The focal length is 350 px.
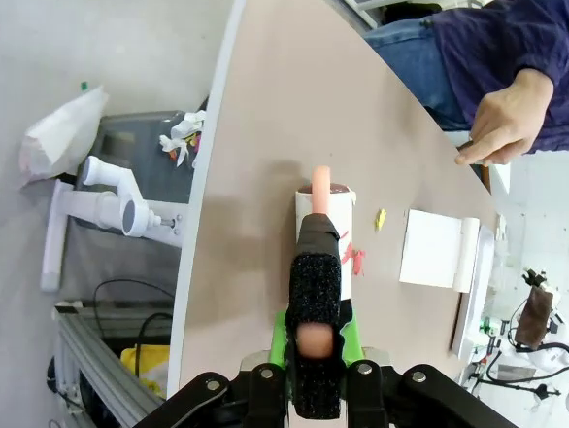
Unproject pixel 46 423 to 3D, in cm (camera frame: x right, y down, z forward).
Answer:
(-73.5, 64.2, 76.7)

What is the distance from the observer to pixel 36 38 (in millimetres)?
726

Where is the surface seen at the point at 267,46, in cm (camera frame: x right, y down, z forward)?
(-1.3, -13.1, 25.5)

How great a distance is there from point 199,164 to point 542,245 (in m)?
3.992

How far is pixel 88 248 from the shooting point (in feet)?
3.026

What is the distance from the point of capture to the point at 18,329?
2.439 ft

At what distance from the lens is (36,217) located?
0.794 metres

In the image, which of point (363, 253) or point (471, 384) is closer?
point (363, 253)

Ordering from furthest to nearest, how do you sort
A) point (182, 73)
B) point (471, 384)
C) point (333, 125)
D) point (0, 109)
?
1. point (471, 384)
2. point (182, 73)
3. point (0, 109)
4. point (333, 125)

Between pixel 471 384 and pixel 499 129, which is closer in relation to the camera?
pixel 499 129

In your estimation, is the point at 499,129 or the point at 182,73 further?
the point at 182,73

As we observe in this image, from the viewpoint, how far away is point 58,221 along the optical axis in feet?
2.750

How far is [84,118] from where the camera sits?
2.633 feet

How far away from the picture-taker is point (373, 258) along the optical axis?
15.95 inches

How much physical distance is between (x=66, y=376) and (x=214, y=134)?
0.942 meters

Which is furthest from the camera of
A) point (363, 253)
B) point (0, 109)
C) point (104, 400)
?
point (0, 109)

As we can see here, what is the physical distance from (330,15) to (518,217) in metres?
3.879

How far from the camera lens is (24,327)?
2.484ft

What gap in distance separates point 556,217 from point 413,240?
3.680 metres

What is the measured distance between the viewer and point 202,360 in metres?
0.231

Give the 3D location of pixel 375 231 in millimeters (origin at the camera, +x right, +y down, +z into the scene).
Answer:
(106, 21, 403)

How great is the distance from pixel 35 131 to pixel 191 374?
75.9cm

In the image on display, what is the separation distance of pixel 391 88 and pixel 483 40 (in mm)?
344
